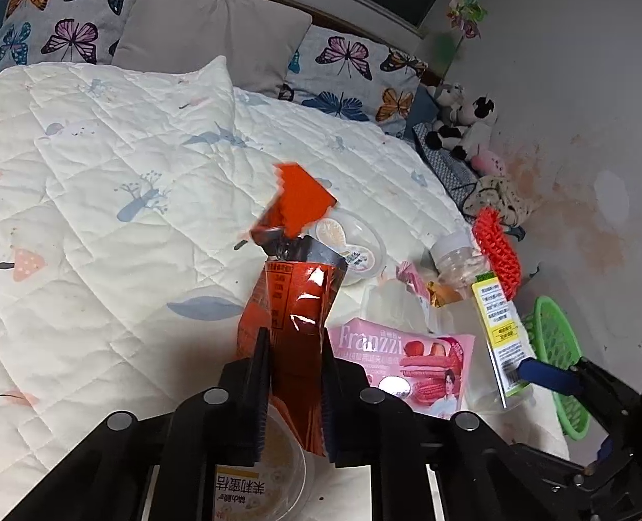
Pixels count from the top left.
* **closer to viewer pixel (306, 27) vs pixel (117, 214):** pixel (117, 214)
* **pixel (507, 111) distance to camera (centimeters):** 114.5
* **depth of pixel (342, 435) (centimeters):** 6.7
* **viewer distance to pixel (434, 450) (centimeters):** 6.5
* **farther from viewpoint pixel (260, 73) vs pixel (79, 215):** pixel (260, 73)
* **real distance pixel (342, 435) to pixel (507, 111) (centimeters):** 156.2
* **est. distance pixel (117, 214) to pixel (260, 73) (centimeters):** 88.4
